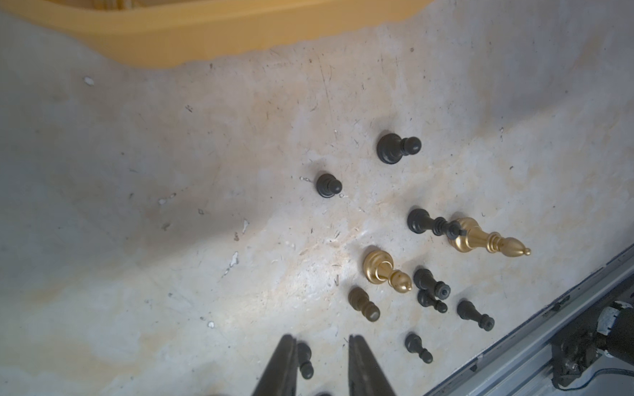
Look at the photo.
The point at (578, 164) is how far from the camera in mm? Answer: ~268 millimetres
Is the point at (191, 386) nearer to the point the photo was taken from than the metal rail located at (522, 351)? Return a boolean. Answer: True
closer one? the black pawn located at (304, 360) / the point at (75, 294) Answer: The point at (75, 294)
Please report the distance between the lens and the point at (490, 217). Give it in mm. Answer: ~230 millimetres
What's the distance to the point at (135, 263) from the camera position in mm? Answer: ~135 millimetres
please estimate depth for the point at (409, 32)
Give it in mm. Answer: ~178 millimetres
Say how far the metal rail located at (522, 351) is from the black pawn located at (304, 360). Give it in mm. Answer: ~264 millimetres
